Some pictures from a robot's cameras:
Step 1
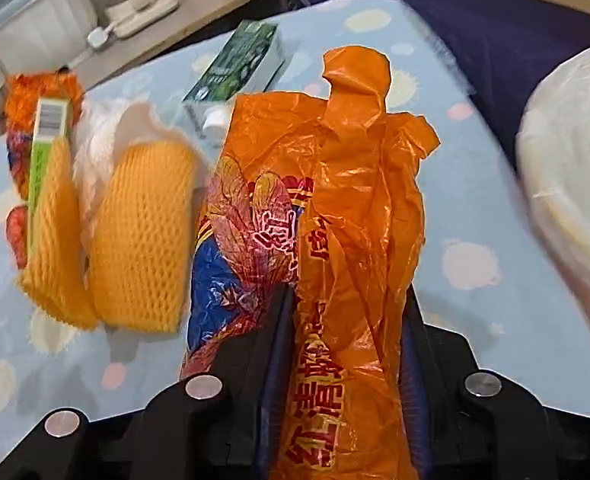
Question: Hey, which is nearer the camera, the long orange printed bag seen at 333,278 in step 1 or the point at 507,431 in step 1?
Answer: the point at 507,431 in step 1

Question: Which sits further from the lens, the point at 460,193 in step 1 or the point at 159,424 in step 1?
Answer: the point at 460,193 in step 1

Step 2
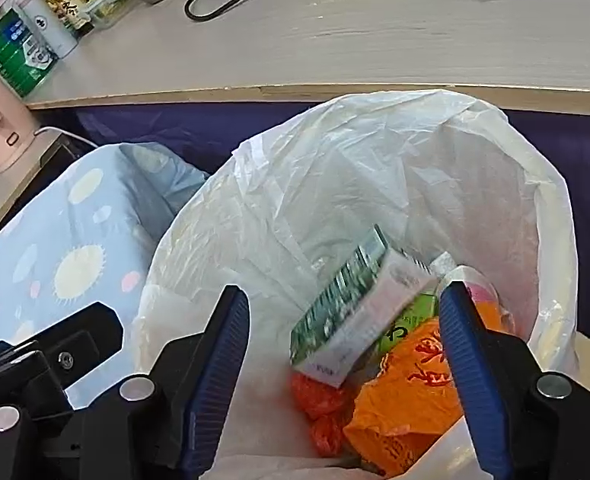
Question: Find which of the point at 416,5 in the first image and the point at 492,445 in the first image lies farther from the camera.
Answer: the point at 416,5 in the first image

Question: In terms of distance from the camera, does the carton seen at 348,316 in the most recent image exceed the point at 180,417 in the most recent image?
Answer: yes

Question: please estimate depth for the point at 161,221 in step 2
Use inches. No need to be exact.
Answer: approx. 19 inches

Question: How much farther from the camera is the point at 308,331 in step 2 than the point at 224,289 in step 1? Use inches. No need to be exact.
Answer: 9 inches

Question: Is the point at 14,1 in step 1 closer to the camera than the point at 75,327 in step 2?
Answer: no

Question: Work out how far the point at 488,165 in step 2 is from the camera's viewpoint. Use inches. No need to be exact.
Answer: approx. 10 inches

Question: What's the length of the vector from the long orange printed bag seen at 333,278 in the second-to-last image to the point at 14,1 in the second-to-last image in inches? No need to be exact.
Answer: approx. 34 inches

